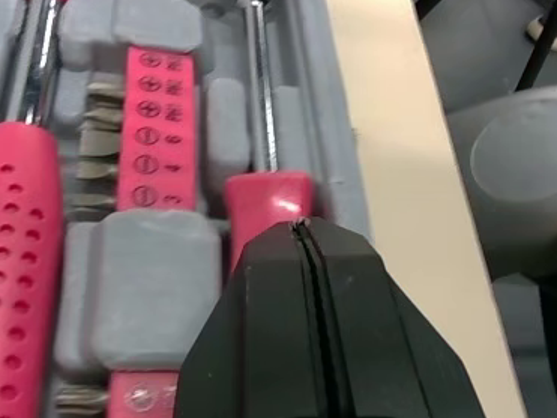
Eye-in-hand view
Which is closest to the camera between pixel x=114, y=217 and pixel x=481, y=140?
pixel x=114, y=217
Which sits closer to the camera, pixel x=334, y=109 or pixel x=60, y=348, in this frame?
pixel x=60, y=348
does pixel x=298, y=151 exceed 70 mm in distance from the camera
yep
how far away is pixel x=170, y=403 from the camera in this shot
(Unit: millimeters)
97
